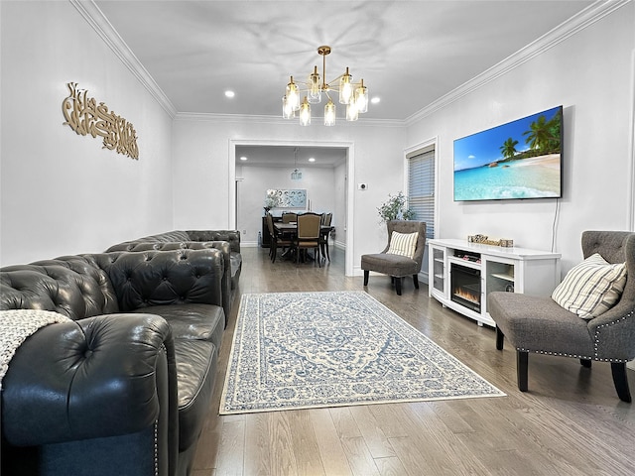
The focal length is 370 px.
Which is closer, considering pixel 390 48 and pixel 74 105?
pixel 74 105

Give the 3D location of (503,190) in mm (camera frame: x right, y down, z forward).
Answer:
(1860, -471, 3650)

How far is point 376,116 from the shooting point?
580 centimetres

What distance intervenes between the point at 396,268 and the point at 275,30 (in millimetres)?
3001

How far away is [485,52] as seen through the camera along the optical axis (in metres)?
3.46

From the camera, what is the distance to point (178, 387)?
1.26 m

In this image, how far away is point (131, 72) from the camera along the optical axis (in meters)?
3.63

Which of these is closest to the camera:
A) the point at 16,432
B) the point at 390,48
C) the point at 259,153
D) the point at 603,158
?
the point at 16,432

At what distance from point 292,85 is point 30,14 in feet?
5.94

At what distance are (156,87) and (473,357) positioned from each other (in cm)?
439

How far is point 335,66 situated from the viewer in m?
3.83

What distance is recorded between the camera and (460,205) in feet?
14.9

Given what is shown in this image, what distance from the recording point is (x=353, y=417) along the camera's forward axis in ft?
6.19

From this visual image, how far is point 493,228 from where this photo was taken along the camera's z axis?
392cm

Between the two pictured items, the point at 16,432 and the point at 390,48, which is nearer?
the point at 16,432

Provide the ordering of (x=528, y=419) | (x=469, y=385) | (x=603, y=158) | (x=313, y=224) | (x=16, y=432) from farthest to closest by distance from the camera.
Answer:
(x=313, y=224), (x=603, y=158), (x=469, y=385), (x=528, y=419), (x=16, y=432)

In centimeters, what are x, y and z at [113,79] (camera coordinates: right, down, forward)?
(-176, -137, 316)

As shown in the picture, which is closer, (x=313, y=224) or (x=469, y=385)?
(x=469, y=385)

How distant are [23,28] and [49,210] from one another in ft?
3.18

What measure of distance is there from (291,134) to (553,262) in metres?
4.23

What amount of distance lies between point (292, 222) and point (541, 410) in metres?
7.84

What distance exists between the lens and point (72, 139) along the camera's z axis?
2420 millimetres

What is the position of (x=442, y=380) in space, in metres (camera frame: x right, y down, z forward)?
(0.78, 0.89, 2.29)
